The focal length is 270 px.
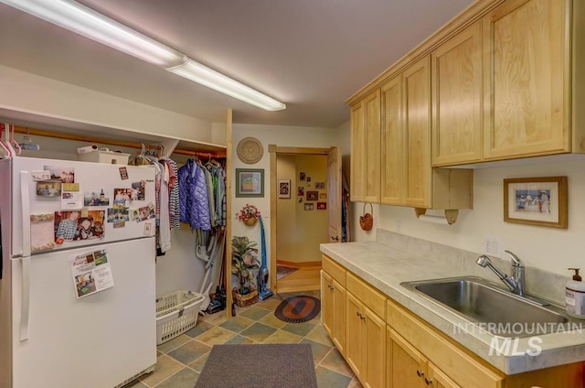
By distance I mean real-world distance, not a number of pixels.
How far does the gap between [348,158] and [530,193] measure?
2481 millimetres

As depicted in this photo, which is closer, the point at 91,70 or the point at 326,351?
the point at 91,70

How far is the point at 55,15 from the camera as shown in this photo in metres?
1.39

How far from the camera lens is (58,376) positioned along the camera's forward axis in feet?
5.59

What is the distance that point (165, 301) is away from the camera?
308cm

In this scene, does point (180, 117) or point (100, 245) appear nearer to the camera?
point (100, 245)

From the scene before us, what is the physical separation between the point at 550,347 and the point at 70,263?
2.50 metres

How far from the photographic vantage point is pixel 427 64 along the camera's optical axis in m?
1.78

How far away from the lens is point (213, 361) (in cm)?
238

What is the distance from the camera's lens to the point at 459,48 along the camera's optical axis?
1546mm

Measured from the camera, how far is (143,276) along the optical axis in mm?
2164

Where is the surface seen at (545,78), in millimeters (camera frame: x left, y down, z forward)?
(-1056, -483, 1126)

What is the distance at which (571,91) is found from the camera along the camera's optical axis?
105 cm

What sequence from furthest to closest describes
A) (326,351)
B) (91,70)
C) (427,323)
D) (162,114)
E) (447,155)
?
(162,114), (326,351), (91,70), (447,155), (427,323)

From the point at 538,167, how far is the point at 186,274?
3.52m

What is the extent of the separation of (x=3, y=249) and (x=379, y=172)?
8.61 ft

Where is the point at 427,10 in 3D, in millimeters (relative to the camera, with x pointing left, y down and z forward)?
(-727, -988, 1453)

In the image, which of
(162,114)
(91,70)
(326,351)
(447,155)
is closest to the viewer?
(447,155)

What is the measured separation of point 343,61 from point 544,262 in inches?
69.6

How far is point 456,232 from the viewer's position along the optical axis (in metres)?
1.96

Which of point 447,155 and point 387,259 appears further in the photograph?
point 387,259

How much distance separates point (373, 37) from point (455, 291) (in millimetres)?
1702

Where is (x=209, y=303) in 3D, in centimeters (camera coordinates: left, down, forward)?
(106, 140, 345)
